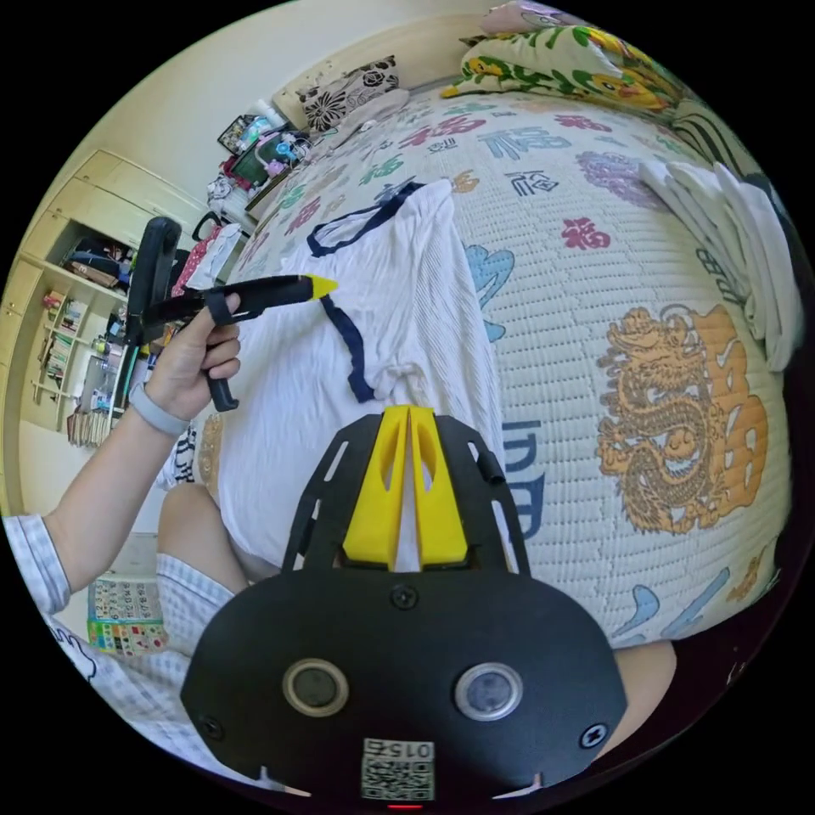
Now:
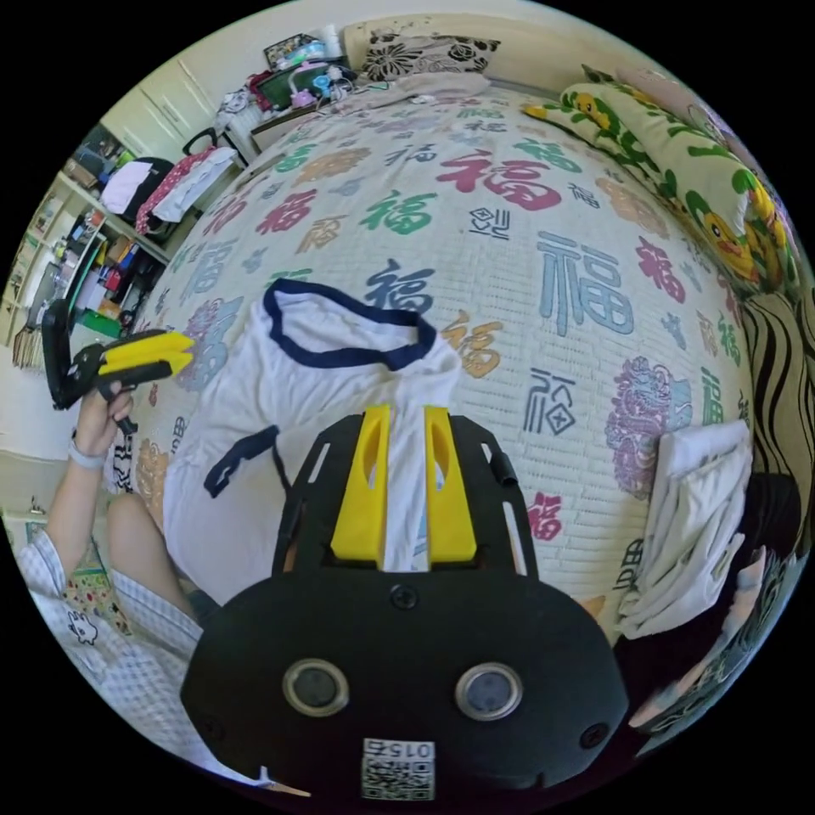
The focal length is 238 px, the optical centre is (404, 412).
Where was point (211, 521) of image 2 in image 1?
[266, 433]
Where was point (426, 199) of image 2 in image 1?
[396, 157]
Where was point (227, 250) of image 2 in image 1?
[265, 258]
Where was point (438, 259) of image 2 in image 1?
[416, 170]
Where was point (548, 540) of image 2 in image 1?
[609, 247]
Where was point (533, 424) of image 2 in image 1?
[527, 192]
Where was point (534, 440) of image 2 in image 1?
[535, 197]
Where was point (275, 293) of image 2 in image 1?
[311, 239]
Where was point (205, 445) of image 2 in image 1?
[263, 365]
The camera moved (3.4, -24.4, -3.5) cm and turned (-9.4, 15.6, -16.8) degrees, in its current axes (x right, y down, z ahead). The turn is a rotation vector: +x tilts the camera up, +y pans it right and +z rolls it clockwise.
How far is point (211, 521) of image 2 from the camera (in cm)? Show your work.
Same point in image 1: (266, 433)
Lens distortion: too large to triangulate
Estimated depth ~ 26.4 cm
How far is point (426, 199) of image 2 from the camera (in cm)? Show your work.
Same point in image 1: (396, 157)
Lens distortion: too large to triangulate
Estimated depth ~ 27.3 cm
